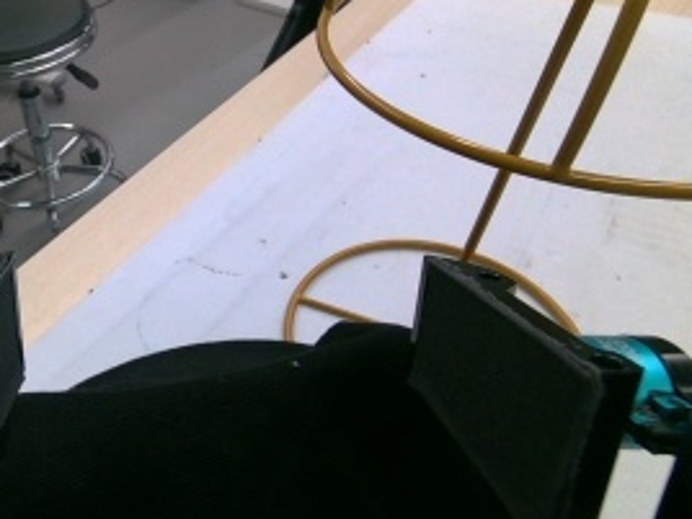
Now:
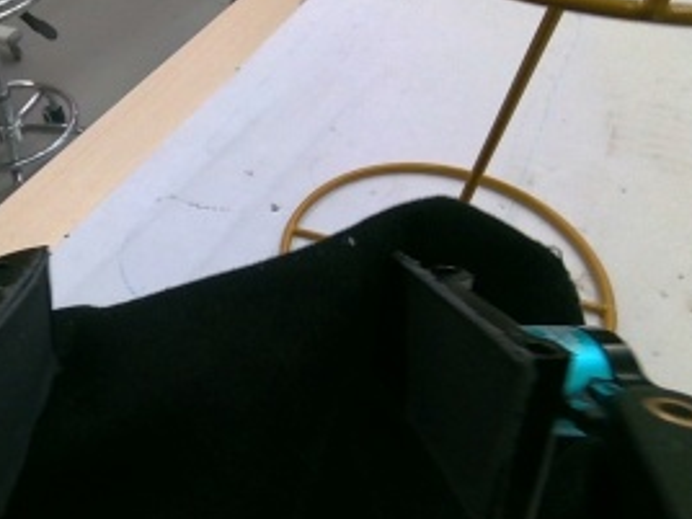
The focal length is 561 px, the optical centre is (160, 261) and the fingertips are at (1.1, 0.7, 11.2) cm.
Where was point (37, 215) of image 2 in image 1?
[66, 268]
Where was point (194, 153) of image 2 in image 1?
[214, 219]
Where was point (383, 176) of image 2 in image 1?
[388, 251]
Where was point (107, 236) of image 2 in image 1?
[127, 293]
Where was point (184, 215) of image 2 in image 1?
[199, 278]
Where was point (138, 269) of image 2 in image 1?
[153, 327]
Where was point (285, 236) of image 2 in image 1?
[290, 304]
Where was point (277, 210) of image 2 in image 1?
[286, 278]
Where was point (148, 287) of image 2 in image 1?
[161, 345]
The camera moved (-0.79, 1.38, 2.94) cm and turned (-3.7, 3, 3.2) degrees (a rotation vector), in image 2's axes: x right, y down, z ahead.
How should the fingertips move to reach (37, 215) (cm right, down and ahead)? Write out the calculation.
In image 1: (66, 268)
Lens distortion: small
Corrected for the turn = (66, 268) rotated by (3.7, -3, -3.2) degrees = (35, 238)
Shift in y = 238 − 215 = 23 px
Pixels from centre = 238 − 261 = -23 px
Depth = (focal length × move down − pixels from centre × move ahead) / shift = (561 × 1.38 − (-23) × 2.94) / 23 = (774.18 − (-67.62)) / 23 = 841.8 / 23 = 36.6 cm
Right of the camera = (x − centre x) × depth / focal length = (37 − 160) × 36.6 / 561 = -8.0 cm
Down from the camera = (y − centre y) × depth / focal length = (215 − 261) × 36.6 / 561 = -3.0 cm
From the fingertips = (right, down, depth) − fingertips = (-8.0, -3.0, 36.6) − (1.1, 0.7, 11.2) = (-9.1, -3.7, 25.4) cm
Between the fingers? no
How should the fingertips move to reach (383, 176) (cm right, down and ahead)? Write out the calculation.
In image 1: (388, 251)
Lens distortion: small
Corrected for the turn = (388, 251) rotated by (3.7, -3, -3.2) degrees = (353, 204)
Shift in x = 353 − 383 = -30 px
Pixels from centre = 353 − 160 = 193 px
Depth = (focal length × move right − pixels from centre × move ahead) / shift = (561 × (-0.79) − 193 × 2.94) / (-30) = (-443.19 − 567.42) / (-30) = -1010.61 / (-30) = 33.7 cm
Right of the camera = (x − centre x) × depth / focal length = (383 − 160) × 33.7 / 561 = 13.4 cm
Down from the camera = (y − centre y) × depth / focal length = (176 − 261) × 33.7 / 561 = -5.1 cm
From the fingertips = (right, down, depth) − fingertips = (13.4, -5.1, 33.7) − (1.1, 0.7, 11.2) = (12.3, -5.8, 22.5) cm
Between the fingers? no
